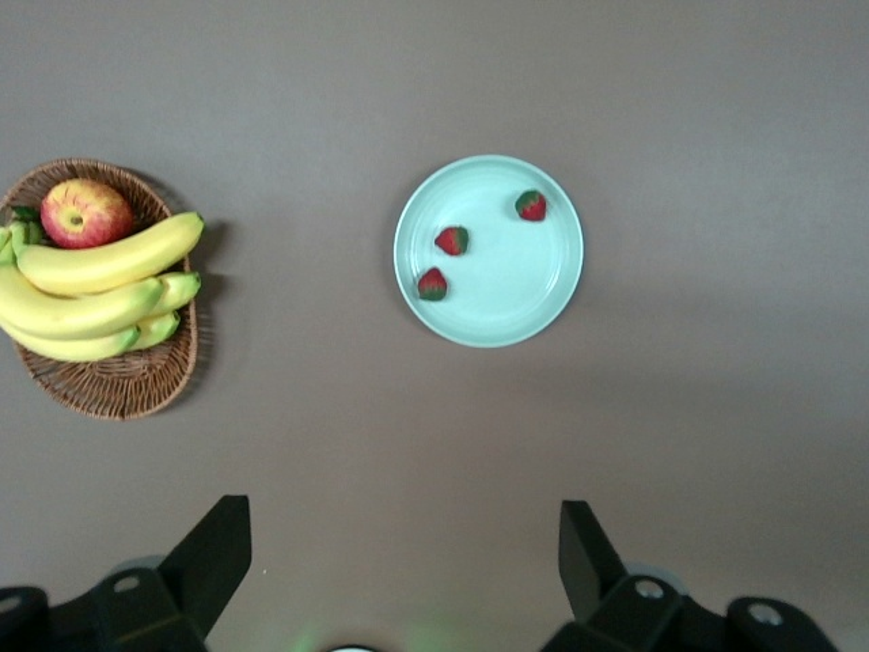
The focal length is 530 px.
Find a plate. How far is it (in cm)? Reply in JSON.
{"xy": [513, 279], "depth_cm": 58.0}
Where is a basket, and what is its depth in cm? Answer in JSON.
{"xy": [131, 386], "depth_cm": 60.0}
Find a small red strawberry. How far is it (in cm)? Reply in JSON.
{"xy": [532, 203], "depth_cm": 53.8}
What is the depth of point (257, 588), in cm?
67.0
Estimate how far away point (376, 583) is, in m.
0.67
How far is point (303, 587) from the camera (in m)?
0.67
